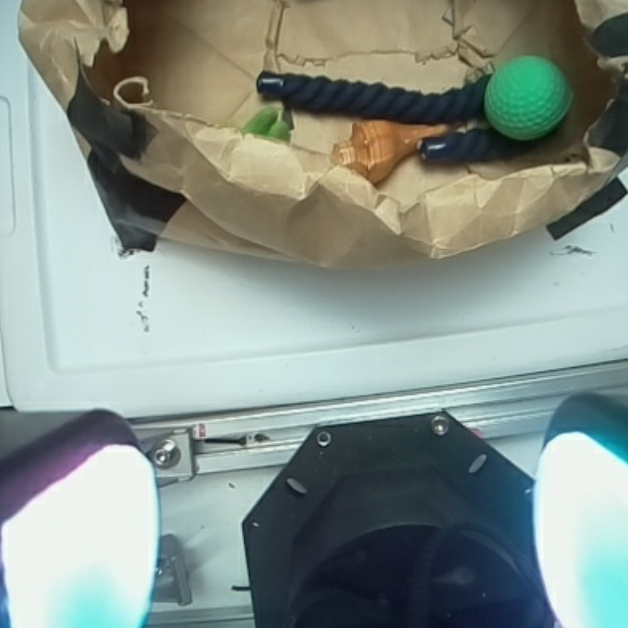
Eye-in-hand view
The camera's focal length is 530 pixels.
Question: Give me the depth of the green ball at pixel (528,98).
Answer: ~24.3 cm

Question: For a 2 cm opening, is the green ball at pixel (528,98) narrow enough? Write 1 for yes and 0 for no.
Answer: 0

